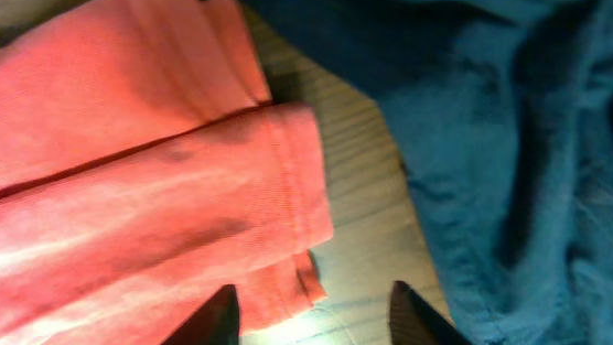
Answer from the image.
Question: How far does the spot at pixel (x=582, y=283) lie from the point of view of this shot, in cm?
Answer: About 19.3 cm

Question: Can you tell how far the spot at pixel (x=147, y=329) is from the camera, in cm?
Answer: About 17.1 cm

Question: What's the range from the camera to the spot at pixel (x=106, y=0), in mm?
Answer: About 122 mm

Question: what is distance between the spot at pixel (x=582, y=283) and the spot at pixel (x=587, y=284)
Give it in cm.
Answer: About 0.2 cm

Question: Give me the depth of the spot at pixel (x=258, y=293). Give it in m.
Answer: About 0.180 m

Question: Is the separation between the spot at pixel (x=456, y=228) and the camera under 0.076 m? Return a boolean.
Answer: False

